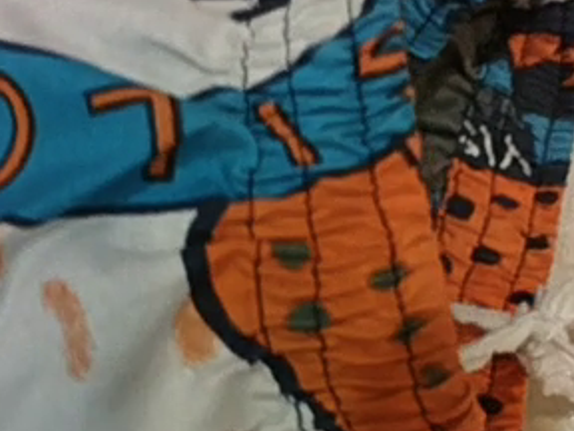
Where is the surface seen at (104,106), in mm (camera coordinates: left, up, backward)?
(28, 17, -103)

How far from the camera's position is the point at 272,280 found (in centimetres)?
9.9

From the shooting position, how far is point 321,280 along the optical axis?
0.10 m

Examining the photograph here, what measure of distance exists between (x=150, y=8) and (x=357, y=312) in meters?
0.06

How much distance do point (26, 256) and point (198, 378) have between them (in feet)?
0.11

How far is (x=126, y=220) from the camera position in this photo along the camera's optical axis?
0.10 metres

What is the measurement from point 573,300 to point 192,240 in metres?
0.13

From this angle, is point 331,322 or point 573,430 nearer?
point 331,322

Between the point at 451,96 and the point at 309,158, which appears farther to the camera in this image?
the point at 451,96

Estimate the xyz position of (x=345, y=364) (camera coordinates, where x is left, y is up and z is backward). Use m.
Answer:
(-0.009, -0.022, -0.097)

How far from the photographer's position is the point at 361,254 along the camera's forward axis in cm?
9.7

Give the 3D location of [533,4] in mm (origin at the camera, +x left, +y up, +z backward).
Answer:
(-58, 51, -150)

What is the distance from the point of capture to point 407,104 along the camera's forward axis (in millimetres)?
101

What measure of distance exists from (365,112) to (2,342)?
66mm

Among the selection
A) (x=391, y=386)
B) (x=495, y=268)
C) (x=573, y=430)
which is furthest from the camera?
(x=573, y=430)

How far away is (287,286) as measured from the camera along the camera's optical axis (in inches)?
3.86

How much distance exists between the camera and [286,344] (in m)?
0.10

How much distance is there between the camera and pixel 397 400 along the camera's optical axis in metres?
0.10

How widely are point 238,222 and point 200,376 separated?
0.02 meters

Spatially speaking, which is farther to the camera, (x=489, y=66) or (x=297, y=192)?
(x=489, y=66)

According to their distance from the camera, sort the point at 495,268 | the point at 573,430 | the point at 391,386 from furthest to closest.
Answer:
the point at 573,430 → the point at 495,268 → the point at 391,386

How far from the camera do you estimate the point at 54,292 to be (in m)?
0.10

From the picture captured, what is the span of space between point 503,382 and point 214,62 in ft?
0.24
